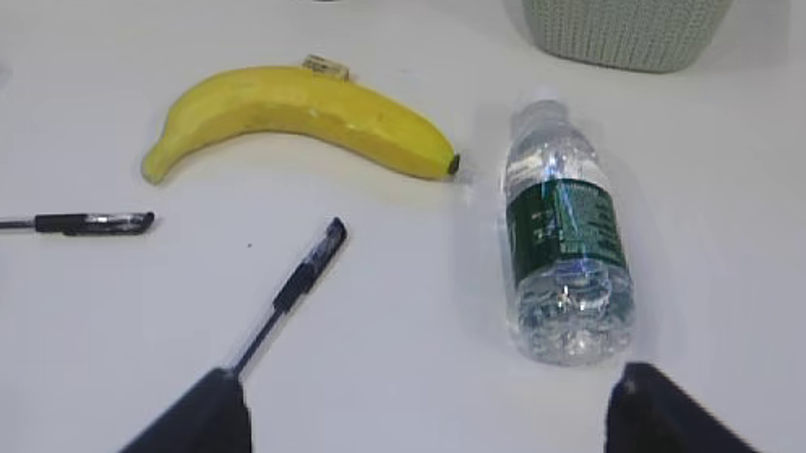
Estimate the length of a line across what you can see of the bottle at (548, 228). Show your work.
Actual size: about 5.8 cm
Endpoints: (507, 231), (617, 224)
Apparent size = sqrt((617 - 507)^2 + (231 - 224)^2) = 110 px
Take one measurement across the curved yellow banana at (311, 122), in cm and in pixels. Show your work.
Actual size: about 16.3 cm
Endpoints: (167, 125), (428, 121)
Apparent size = sqrt((428 - 167)^2 + (125 - 121)^2) = 261 px
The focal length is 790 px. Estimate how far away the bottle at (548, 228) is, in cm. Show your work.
Depth = focal length * actual size / apparent size = 790 * 5.8 / 110 = 41.7 cm
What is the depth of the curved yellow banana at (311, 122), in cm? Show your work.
Depth = focal length * actual size / apparent size = 790 * 16.3 / 261 = 49.3 cm
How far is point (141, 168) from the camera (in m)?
0.50
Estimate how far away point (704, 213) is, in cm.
48.7
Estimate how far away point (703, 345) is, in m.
0.43
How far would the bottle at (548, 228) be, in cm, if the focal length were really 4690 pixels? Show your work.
Depth = focal length * actual size / apparent size = 4690 * 5.8 / 110 = 247.3 cm
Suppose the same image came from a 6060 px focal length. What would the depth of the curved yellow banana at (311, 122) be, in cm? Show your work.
Depth = focal length * actual size / apparent size = 6060 * 16.3 / 261 = 378.5 cm
